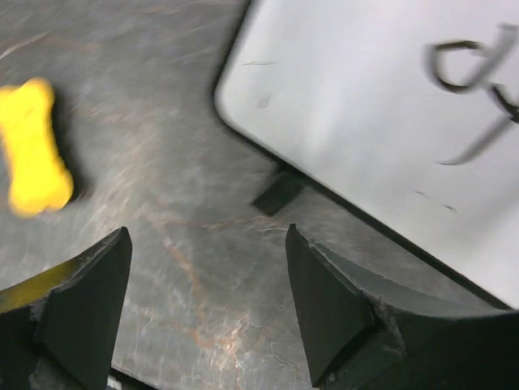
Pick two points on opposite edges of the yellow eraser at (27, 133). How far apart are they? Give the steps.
Actual size ≈ 7.0 cm
Opposite edges: (15, 86), (47, 209)
Apparent size = √((47 - 15)² + (209 - 86)²) = 127 px
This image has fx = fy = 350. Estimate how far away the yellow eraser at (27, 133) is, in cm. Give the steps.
Distance = focal length × actual size / apparent size = 350 × 7.0 / 127 = 19.3 cm
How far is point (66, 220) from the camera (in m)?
0.214
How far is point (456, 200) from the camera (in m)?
0.146
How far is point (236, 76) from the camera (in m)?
0.157
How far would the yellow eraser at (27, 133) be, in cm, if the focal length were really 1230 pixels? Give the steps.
Distance = focal length × actual size / apparent size = 1230 × 7.0 / 127 = 67.8 cm
